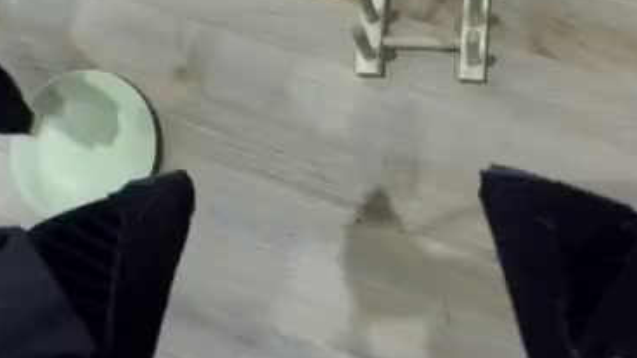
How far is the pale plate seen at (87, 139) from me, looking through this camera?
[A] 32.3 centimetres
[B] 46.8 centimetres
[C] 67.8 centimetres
[B] 46.8 centimetres
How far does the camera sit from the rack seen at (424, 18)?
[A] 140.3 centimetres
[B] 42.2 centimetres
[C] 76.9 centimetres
[B] 42.2 centimetres
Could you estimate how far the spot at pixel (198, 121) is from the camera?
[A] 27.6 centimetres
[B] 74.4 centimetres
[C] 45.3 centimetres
[C] 45.3 centimetres
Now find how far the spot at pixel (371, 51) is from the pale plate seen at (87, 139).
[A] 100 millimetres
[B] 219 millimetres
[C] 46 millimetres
[B] 219 millimetres
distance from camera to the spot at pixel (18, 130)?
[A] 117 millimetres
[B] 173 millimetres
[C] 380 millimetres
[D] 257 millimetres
[C] 380 millimetres
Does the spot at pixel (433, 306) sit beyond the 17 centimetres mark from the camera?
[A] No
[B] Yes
[B] Yes
